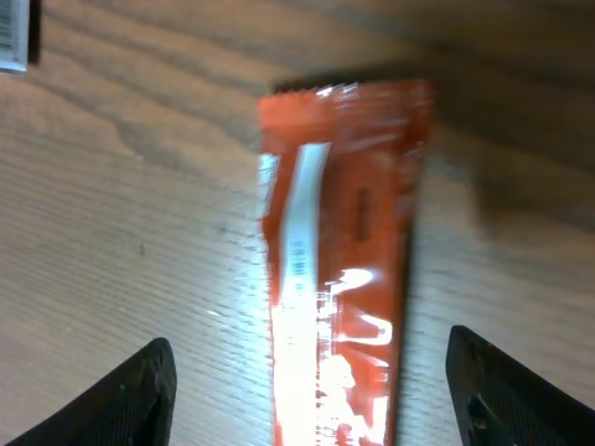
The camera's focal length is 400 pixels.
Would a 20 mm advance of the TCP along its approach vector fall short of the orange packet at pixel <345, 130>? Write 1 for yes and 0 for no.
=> 1
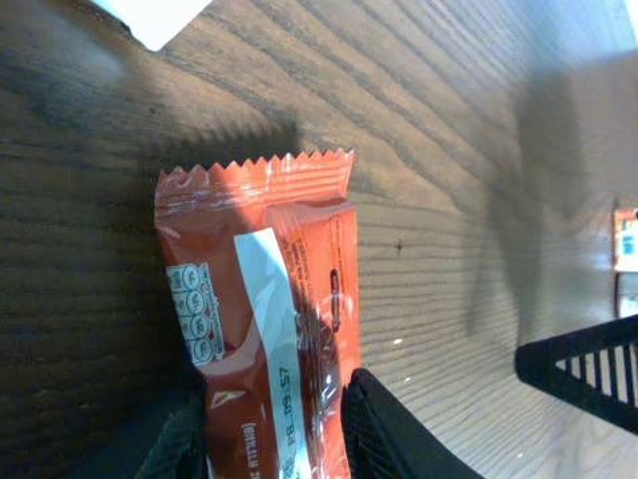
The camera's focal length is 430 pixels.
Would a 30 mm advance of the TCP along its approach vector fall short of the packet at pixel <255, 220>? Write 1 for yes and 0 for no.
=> 0
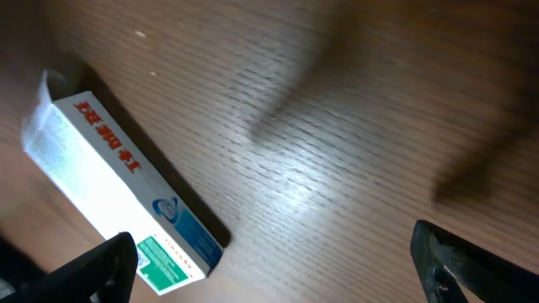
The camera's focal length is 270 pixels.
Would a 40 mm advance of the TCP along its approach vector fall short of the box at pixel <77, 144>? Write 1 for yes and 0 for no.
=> 1
